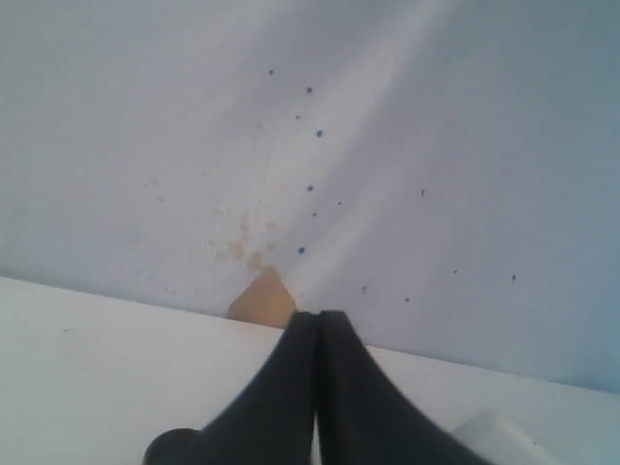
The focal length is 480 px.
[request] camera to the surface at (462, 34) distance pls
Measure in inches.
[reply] It's about 24.4 inches away.
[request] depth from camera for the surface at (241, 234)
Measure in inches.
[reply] The camera is 30.4 inches from the surface at (241, 234).
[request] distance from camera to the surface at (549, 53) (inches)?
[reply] The surface at (549, 53) sits about 24.4 inches away.
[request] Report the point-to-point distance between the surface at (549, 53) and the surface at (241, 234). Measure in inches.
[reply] The distance is about 19.8 inches.
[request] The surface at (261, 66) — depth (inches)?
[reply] Depth: 25.8 inches.
